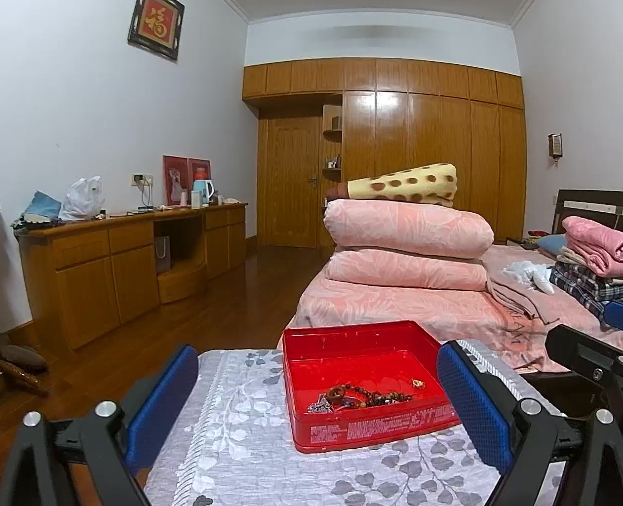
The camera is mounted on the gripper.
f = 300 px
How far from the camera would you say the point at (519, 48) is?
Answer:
256 centimeters
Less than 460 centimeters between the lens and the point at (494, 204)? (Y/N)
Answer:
Y
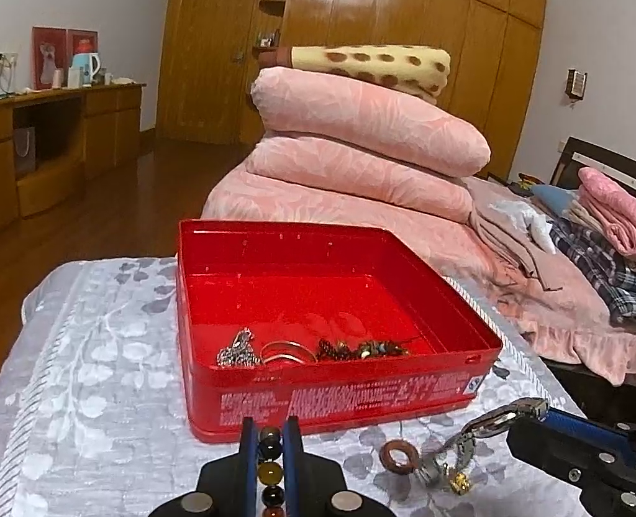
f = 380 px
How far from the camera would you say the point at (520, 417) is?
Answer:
14 centimeters
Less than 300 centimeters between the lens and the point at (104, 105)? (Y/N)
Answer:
Y
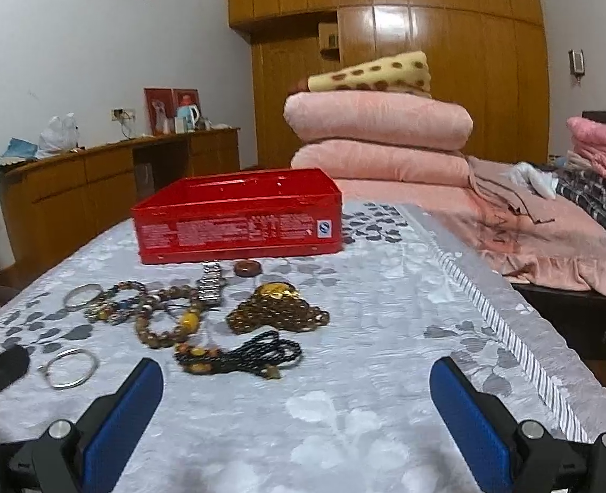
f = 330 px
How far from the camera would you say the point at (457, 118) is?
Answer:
93 centimeters
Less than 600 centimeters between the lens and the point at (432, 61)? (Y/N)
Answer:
Y
